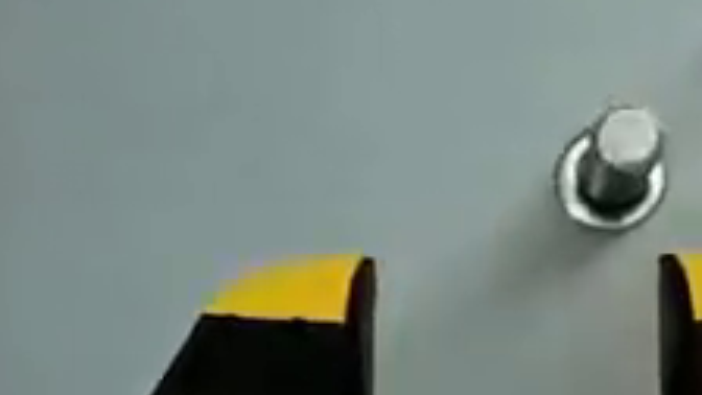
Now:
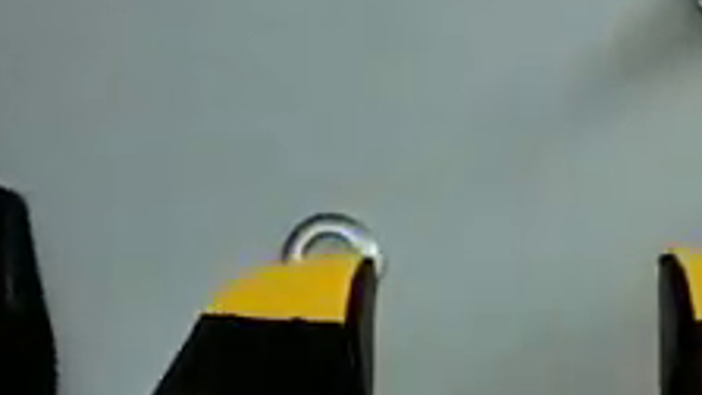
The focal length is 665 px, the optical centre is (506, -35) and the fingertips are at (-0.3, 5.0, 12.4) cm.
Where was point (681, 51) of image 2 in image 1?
[561, 259]
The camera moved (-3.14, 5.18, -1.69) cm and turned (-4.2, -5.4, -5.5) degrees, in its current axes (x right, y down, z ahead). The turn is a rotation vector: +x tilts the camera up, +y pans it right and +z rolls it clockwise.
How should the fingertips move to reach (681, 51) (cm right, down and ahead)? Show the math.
Same point in image 1: (561, 259)
Lens distortion: too large to triangulate
Depth by eye ≈ 22.7 cm
Right of the camera ≈ 6.2 cm
Down from the camera ≈ 3.0 cm
From the fingertips = (right, down, depth) − fingertips = (6.2, 3.0, 22.7) − (-0.3, 5.0, 12.4) = (6.5, -2.0, 10.3) cm
Between the fingers? no
